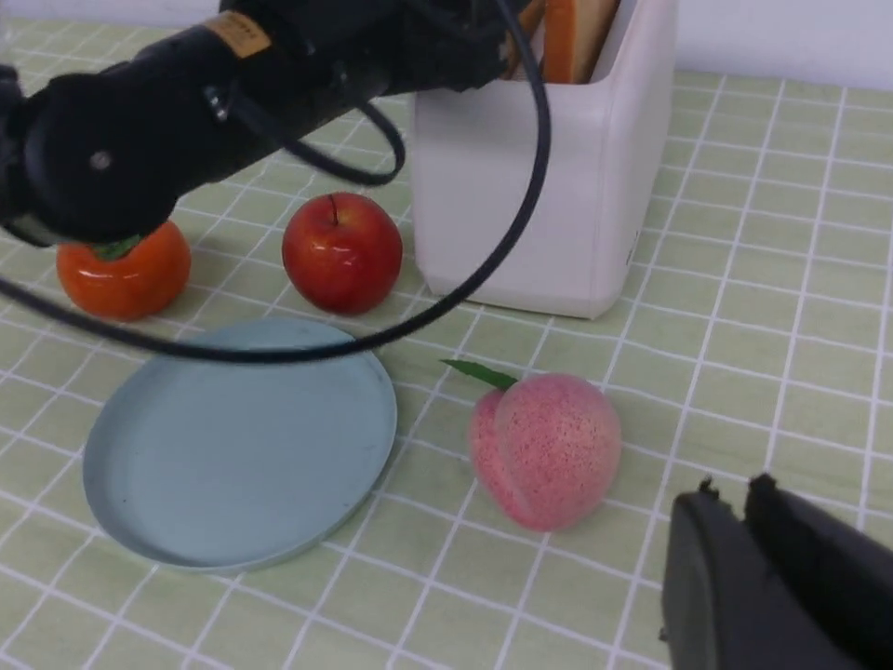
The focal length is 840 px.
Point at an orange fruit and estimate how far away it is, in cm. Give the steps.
Position in the image: (125, 273)
Endpoints: (64, 290), (191, 262)
Size in the image = √((191 - 64)² + (290 - 262)²) = 130 px
Physical size ≈ 8.7 cm
Distance from the camera = focal length × physical size / size in the image = 840 × 8.7 / 130 = 56.2 cm
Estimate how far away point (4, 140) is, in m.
0.301
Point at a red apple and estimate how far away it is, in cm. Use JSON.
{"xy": [341, 251], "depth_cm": 53.4}
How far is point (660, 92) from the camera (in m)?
0.531
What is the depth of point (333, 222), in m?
0.542
